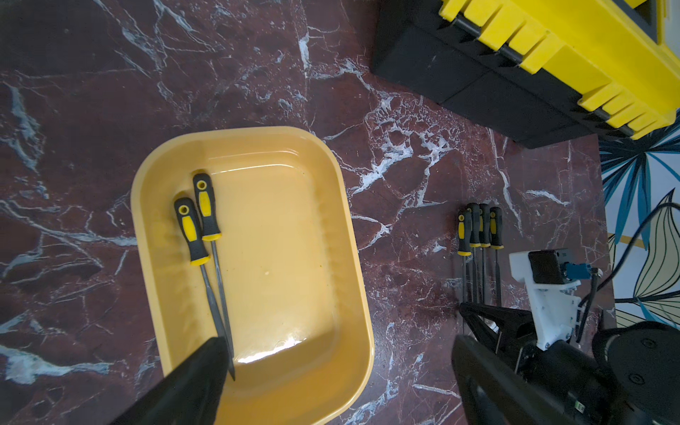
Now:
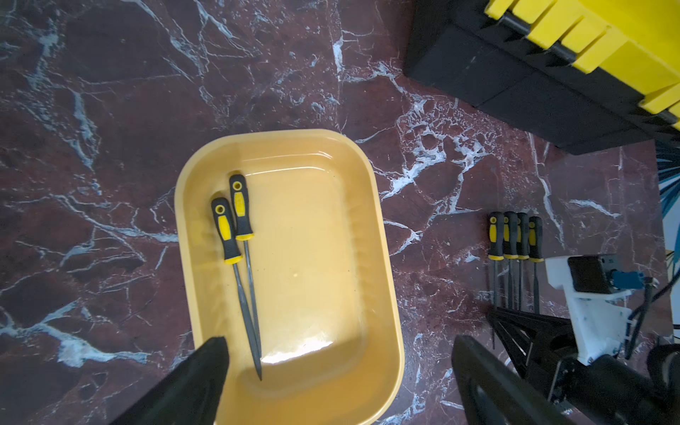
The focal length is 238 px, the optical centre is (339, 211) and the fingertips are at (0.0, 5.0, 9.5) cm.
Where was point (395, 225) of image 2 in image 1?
[365, 220]
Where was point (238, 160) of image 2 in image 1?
[203, 159]
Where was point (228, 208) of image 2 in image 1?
[193, 208]
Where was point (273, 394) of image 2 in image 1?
[248, 393]
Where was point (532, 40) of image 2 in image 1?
[483, 42]
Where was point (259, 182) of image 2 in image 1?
[225, 181]
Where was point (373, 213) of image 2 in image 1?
[341, 209]
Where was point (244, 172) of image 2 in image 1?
[209, 171]
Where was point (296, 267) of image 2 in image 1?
[268, 266]
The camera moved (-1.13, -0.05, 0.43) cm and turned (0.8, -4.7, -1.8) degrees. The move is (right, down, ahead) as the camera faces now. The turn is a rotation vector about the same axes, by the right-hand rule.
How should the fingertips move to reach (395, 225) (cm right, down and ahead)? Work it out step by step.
In image 1: (365, 220)
Lens distortion: small
Corrected for the turn = (365, 220) rotated by (-0.8, 4.7, 1.8) degrees = (385, 225)
Disparity in x = 385 - 395 = -10 px
Pixels from centre = 385 - 339 = 46 px
Depth = (focal length * move right - pixels from centre * move ahead) / disparity = (238 * (-1.13) - 46 * 0.43) / (-10) = (-268.94 - 19.78) / (-10) = -288.72 / (-10) = 28.9 cm
Right of the camera = (x - centre x) * depth / focal length = (395 - 339) * 28.9 / 238 = 6.8 cm
Down from the camera = (y - centre y) * depth / focal length = (225 - 211) * 28.9 / 238 = 1.7 cm
From the fingertips = (right, down, depth) - fingertips = (6.8, 1.7, 28.9) - (0.0, 5.0, 9.5) = (6.8, -3.3, 19.4) cm
Would the fingertips close on that exact spot? no
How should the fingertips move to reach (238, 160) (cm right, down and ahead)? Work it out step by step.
In image 1: (203, 159)
Lens distortion: small
Corrected for the turn = (203, 159) rotated by (-0.8, 4.7, 1.8) degrees = (230, 161)
Disparity in x = 230 - 238 = -8 px, too small to triangulate
Estimated depth ~ 22.3 cm
Right of the camera ~ -9.4 cm
Down from the camera ~ -4.5 cm
From the fingertips = (right, down, depth) - fingertips = (-9.4, -4.5, 22.3) - (0.0, 5.0, 9.5) = (-9.4, -9.5, 12.8) cm
Would the fingertips close on that exact spot? no
